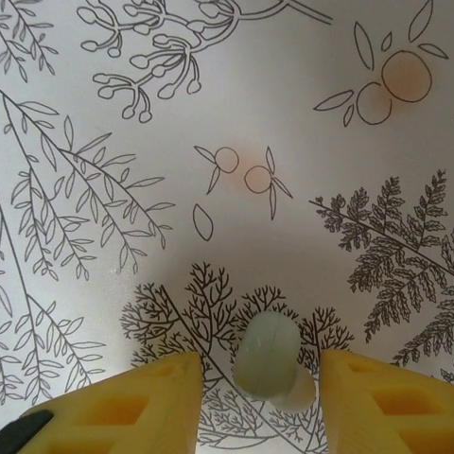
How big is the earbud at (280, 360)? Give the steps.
Physical span ≈ 2.0 cm
Endpoints: (266, 400), (295, 323)
Apparent span = √((295 - 266)² + (400 - 323)²) = 82 px
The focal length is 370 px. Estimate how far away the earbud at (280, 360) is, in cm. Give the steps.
Distance = focal length · physical span / apparent span = 370 · 2.0 / 82 = 9.0 cm
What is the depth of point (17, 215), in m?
0.09
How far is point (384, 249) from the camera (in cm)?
9.5
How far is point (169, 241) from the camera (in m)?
0.09
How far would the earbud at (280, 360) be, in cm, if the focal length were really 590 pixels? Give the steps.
Distance = focal length · physical span / apparent span = 590 · 2.0 / 82 = 14.4 cm
